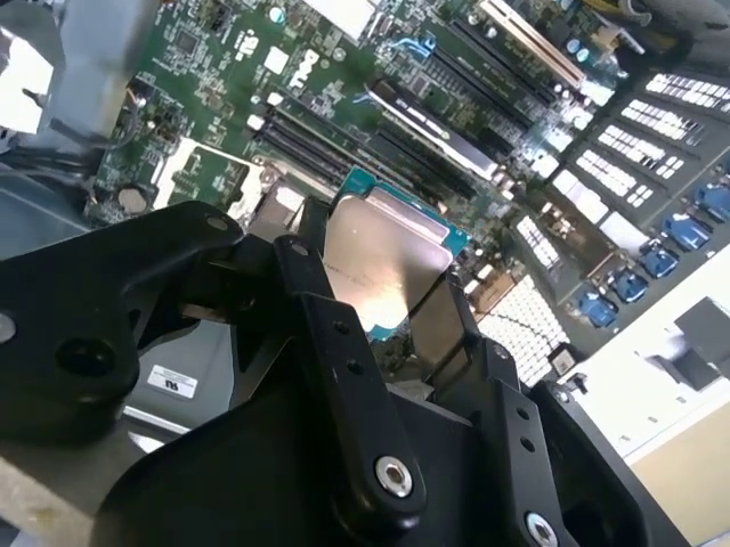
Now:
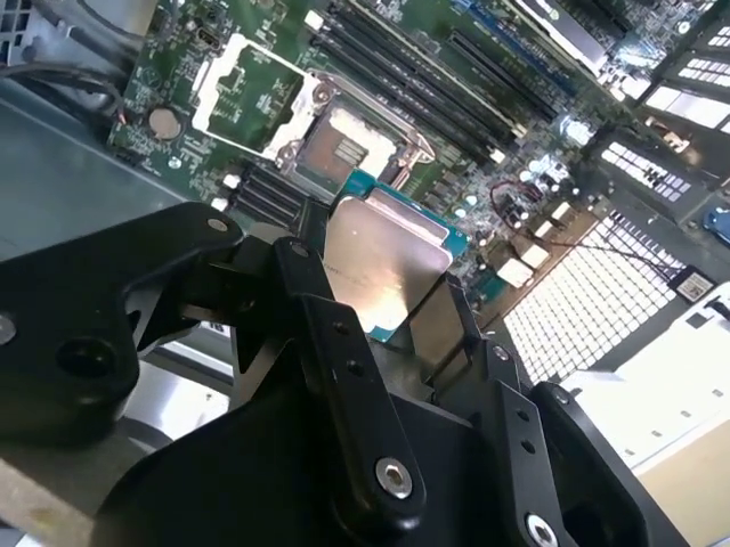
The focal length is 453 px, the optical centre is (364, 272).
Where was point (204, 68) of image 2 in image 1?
[161, 163]
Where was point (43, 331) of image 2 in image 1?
on the gripper
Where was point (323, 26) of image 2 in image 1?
[265, 124]
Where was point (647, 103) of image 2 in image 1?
[553, 183]
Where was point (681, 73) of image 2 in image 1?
[578, 161]
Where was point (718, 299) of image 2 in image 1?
[577, 375]
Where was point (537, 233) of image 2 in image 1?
[465, 290]
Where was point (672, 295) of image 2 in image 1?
[549, 368]
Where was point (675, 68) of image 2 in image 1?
[575, 155]
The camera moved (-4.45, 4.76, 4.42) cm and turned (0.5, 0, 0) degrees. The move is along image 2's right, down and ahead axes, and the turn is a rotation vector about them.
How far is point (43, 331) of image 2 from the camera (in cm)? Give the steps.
In image 1: it moves with the camera, so can't triangulate
Estimated depth ≈ 6.1 cm
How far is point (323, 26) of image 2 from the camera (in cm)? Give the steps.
In image 1: (265, 124)
Lens distortion: small
Without the rotation = (265, 124) rotated by (-0.5, 0, 0) degrees = (265, 128)
Parallax in y = 128 - 26 = 102 px
Pixels from centre = 128 - 272 = -144 px
Depth = (focal length * move down - pixels from centre * move ahead) / parallax = (453 * 4.76 - (-144) * 4.42) / 102 = (2156.28 - (-636.48)) / 102 = 2792.76 / 102 = 27.4 cm
